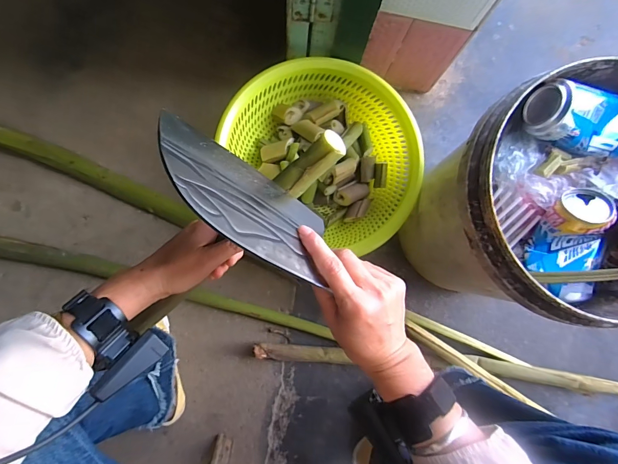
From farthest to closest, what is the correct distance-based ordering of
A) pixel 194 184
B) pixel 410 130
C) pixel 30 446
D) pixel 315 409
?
pixel 315 409 → pixel 410 130 → pixel 30 446 → pixel 194 184

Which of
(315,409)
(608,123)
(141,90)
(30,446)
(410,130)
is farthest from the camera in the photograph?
(141,90)

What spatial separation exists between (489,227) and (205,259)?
30.6 centimetres

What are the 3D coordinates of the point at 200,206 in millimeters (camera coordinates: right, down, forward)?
(-71, -16, 227)

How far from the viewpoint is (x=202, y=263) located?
337mm

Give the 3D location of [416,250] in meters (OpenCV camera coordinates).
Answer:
(0.207, 0.036, 0.690)

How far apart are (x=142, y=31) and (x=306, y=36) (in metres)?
0.419

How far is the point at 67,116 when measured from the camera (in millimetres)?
740

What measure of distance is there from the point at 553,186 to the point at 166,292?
46.2 cm

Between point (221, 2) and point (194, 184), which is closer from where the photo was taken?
point (194, 184)

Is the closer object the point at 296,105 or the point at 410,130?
the point at 410,130

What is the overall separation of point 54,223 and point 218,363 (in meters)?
0.451

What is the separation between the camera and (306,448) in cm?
69.9

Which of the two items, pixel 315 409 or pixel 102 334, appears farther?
pixel 315 409

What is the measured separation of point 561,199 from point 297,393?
56.5 centimetres

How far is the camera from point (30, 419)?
0.867 ft

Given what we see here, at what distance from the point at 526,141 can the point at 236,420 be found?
0.688 m

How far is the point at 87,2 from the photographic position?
0.756 meters

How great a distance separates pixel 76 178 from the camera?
718 millimetres

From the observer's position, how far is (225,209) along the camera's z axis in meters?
0.245

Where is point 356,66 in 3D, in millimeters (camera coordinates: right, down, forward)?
(82, -289, 619)

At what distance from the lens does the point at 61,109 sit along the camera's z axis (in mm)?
740

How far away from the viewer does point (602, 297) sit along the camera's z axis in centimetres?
47.7
